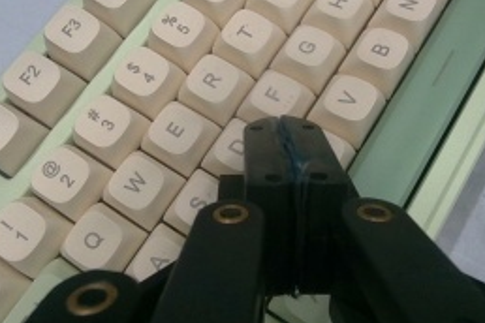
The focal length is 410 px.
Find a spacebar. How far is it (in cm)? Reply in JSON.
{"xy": [399, 147], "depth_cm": 11.1}
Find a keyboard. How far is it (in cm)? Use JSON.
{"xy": [378, 42], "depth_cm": 12.0}
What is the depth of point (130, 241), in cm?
11.0
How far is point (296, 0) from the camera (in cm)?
12.8
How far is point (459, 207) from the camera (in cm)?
13.1
